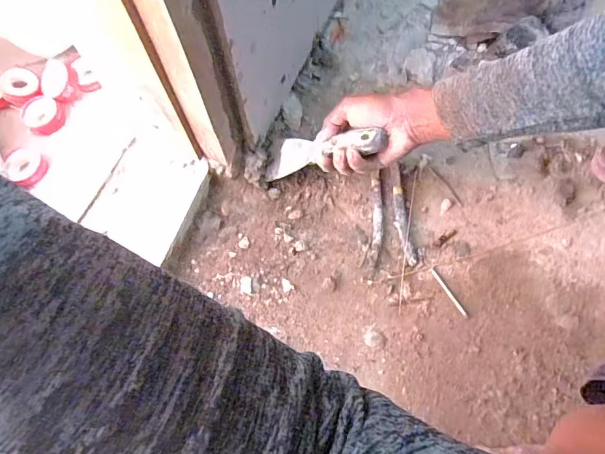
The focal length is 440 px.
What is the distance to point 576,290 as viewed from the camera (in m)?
0.57

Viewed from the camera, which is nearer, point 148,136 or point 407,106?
point 407,106

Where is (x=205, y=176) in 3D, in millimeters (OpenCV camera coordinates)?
(-135, -71, 617)

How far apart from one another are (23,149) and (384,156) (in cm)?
50.1

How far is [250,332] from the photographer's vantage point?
15.7 centimetres

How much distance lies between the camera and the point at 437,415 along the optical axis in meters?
0.52

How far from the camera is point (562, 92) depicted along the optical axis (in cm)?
38.1

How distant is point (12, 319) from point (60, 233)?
0.03 meters

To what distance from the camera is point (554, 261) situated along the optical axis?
58.6cm

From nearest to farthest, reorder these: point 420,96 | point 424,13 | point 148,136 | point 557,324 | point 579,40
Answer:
point 579,40 < point 420,96 < point 557,324 < point 148,136 < point 424,13

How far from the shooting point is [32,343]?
0.10 meters

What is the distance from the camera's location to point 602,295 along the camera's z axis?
1.847 ft

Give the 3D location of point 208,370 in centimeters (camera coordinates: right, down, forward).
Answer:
(-2.7, 4.2, 13.0)

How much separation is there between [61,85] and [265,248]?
1.262 feet

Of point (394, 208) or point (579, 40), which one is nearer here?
point (579, 40)

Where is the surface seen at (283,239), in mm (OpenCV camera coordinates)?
(-27, 18, 615)

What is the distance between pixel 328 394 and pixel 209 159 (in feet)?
1.60

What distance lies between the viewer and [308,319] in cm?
56.6

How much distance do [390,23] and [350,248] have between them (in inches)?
16.10

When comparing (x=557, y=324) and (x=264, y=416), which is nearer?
(x=264, y=416)

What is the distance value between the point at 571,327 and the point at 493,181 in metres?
0.22

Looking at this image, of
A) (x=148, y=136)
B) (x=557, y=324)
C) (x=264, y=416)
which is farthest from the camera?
(x=148, y=136)

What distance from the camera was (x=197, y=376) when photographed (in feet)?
0.41
